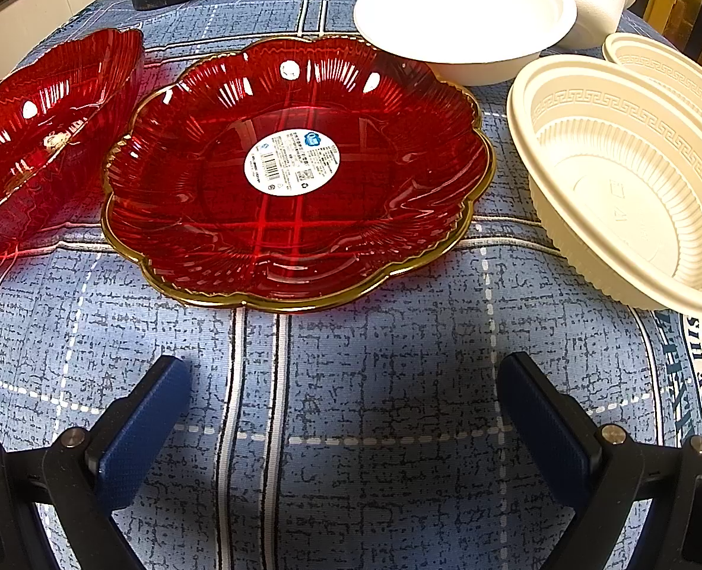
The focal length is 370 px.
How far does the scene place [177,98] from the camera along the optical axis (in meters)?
0.145

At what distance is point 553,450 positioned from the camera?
0.247 feet

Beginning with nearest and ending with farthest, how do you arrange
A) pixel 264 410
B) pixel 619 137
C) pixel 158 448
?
1. pixel 158 448
2. pixel 264 410
3. pixel 619 137

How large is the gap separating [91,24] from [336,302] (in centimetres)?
46.7

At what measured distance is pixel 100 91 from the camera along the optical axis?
18.1 cm

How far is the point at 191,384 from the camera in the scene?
10.9 centimetres

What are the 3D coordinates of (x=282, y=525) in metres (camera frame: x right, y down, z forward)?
(-0.020, 0.073, 0.091)

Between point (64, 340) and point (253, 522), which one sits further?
point (64, 340)

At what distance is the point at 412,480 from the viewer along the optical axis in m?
0.100

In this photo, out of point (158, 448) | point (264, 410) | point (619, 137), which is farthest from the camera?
point (619, 137)

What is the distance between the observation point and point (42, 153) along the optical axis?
0.549 feet

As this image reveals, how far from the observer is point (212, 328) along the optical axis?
0.120 metres

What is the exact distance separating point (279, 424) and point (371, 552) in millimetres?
51

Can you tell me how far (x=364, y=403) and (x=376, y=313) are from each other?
31mm

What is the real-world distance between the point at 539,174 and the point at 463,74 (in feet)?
0.248

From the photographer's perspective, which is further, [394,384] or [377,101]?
[377,101]

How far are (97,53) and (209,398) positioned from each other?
24.4 centimetres

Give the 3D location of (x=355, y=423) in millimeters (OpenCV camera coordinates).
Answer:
(1, 43, 108)

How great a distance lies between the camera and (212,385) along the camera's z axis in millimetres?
114

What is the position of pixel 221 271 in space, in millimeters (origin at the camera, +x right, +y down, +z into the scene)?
(-45, -4, 120)

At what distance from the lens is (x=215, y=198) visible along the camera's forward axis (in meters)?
0.144

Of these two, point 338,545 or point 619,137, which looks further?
point 619,137

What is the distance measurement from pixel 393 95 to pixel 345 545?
0.609ft
